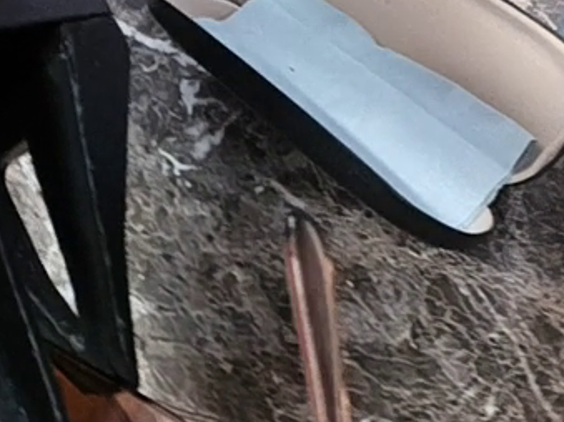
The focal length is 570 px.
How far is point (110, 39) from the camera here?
0.105 meters

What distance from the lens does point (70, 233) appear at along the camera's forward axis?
0.344 feet

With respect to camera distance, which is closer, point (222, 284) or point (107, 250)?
point (107, 250)

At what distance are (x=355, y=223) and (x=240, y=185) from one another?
0.047 m

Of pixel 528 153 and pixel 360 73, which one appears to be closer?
pixel 528 153

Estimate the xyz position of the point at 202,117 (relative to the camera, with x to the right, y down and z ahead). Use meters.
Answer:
(-0.033, -0.040, 0.238)

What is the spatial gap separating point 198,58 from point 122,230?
0.343ft

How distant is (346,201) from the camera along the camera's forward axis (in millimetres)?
212

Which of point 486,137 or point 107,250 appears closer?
point 107,250

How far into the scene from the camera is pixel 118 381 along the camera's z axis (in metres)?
0.112

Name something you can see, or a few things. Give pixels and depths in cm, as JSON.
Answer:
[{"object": "dark marbled tabletop", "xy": [478, 346], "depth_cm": 18.3}]

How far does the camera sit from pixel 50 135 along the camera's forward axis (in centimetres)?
9.9

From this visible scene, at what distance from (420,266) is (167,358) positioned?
9.5 cm

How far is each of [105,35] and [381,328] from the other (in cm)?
13.1

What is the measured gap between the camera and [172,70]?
0.828 feet

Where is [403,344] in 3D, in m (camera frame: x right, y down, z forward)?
(0.042, 0.044, 0.186)

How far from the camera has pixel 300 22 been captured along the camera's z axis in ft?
0.777

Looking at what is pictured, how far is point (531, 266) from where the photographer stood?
0.194 m
